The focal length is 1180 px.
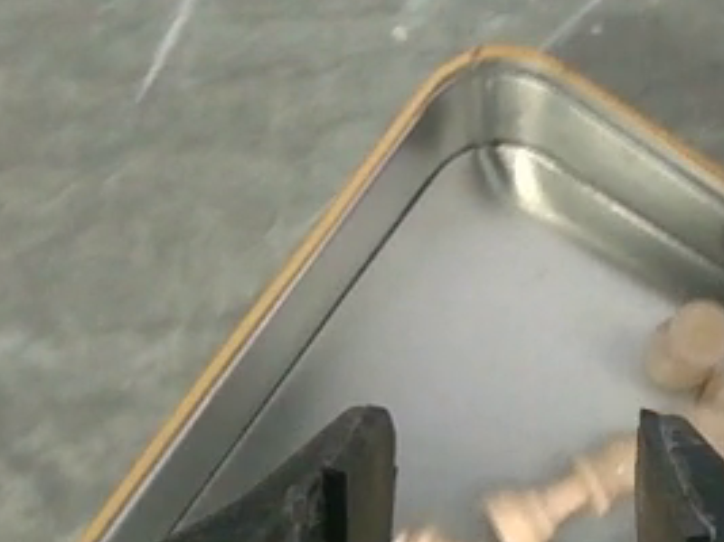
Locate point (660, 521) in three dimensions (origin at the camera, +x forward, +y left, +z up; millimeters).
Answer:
(107, -28, -24)

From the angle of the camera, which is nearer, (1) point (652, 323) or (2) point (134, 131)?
(1) point (652, 323)

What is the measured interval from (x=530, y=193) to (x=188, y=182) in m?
0.082

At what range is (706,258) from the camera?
0.891 feet

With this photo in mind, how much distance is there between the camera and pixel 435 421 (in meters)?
0.270

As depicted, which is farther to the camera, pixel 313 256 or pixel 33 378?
pixel 33 378

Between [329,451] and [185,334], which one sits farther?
[185,334]

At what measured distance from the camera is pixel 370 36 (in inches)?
11.80

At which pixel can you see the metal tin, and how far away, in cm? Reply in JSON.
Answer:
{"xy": [283, 315], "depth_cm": 24.2}

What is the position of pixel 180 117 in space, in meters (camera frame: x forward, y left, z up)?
(0.300, 0.043, 0.037)

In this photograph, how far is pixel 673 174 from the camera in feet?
0.787

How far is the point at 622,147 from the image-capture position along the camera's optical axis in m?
0.250

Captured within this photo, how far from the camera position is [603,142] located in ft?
0.832

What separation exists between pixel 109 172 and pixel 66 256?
0.074 feet

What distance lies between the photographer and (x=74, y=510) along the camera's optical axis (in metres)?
0.278

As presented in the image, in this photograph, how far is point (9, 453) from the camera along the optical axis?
0.283 meters

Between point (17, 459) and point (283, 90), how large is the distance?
0.106 meters

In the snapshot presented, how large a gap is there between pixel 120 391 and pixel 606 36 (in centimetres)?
14.6
